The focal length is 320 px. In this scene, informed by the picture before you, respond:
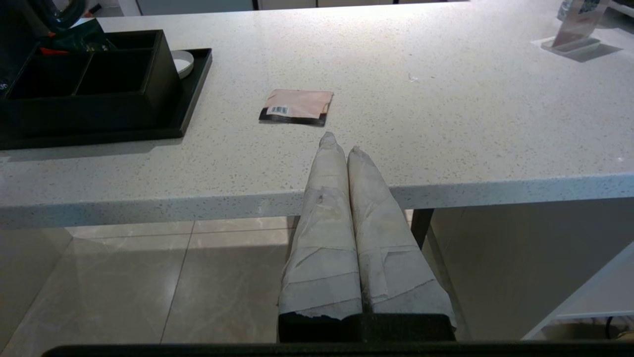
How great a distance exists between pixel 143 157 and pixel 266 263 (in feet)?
3.10

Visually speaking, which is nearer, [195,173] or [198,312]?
[195,173]

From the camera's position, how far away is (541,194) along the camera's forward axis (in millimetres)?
357

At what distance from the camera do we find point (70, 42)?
1.329 ft

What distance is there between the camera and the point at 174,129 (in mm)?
398

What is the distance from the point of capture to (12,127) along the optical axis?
386 mm

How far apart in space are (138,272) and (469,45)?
4.368 feet

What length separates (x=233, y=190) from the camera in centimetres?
33.8

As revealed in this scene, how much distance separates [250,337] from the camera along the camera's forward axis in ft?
3.52

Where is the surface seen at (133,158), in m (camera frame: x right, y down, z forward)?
(-0.224, -0.025, 0.383)

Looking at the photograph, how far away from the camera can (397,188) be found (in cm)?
33.7

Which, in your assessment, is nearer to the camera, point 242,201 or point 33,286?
point 242,201

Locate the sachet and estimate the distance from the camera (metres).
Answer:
[296, 105], 0.445 metres

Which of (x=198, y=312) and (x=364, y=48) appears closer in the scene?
(x=364, y=48)

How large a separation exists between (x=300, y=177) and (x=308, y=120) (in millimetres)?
106

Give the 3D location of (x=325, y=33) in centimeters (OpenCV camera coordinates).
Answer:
(1.3, -29.0, 63.4)

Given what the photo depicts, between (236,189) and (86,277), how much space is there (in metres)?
1.26

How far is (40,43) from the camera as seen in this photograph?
414 mm
